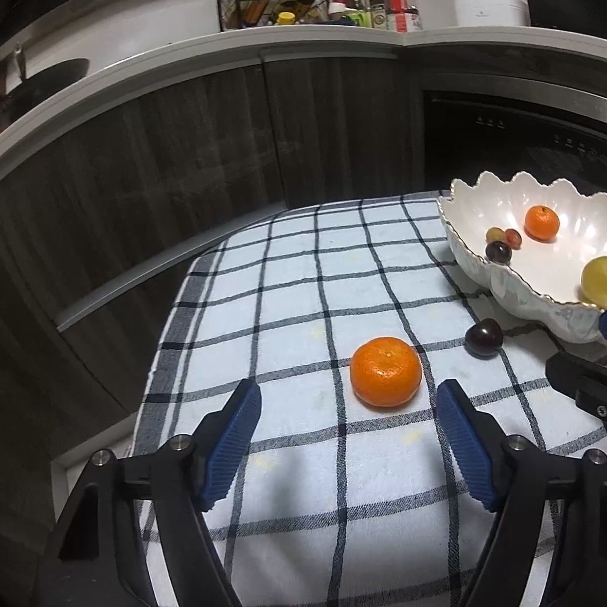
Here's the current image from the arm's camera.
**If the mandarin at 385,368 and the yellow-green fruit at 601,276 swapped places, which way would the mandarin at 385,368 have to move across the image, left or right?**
right

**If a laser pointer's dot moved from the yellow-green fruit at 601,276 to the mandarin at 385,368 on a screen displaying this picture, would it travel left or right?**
left

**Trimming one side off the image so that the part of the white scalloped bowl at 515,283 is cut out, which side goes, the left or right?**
right

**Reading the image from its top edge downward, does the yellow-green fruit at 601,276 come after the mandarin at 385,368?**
no

